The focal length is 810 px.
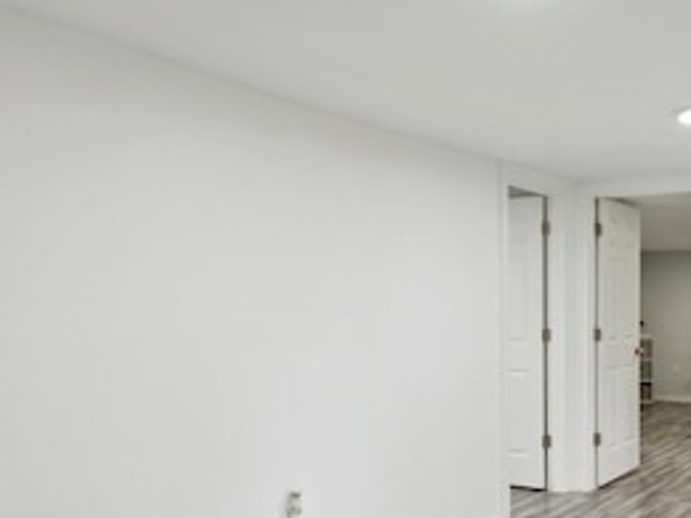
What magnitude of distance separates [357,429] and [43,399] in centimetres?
161

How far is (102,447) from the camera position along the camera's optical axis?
294 cm

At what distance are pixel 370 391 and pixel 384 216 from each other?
90 cm

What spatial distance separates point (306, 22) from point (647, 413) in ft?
29.1

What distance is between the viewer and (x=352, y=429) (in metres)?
3.96

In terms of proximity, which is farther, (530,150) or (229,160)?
(530,150)

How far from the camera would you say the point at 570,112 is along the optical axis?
150 inches

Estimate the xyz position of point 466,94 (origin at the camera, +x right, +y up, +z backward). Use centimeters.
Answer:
(54, 71, -356)

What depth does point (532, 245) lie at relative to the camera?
19.2 ft

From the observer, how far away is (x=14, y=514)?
2.70 metres

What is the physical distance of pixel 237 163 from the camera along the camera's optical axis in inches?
138

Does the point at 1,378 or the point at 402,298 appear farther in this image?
the point at 402,298

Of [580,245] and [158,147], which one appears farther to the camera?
[580,245]

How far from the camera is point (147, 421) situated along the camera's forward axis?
308cm

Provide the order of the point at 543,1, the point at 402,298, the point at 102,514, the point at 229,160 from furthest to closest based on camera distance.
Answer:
1. the point at 402,298
2. the point at 229,160
3. the point at 102,514
4. the point at 543,1

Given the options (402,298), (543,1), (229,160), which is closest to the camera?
(543,1)

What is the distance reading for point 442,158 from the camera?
15.4ft

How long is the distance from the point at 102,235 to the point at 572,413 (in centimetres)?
387

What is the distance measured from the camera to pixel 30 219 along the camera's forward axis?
2.81 meters

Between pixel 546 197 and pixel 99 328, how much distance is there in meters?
3.71

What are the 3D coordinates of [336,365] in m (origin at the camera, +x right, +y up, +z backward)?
(-0.03, -0.51, -3.90)

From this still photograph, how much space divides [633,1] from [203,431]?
7.20ft

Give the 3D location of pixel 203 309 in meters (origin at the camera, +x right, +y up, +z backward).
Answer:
(-0.53, -0.21, -3.31)
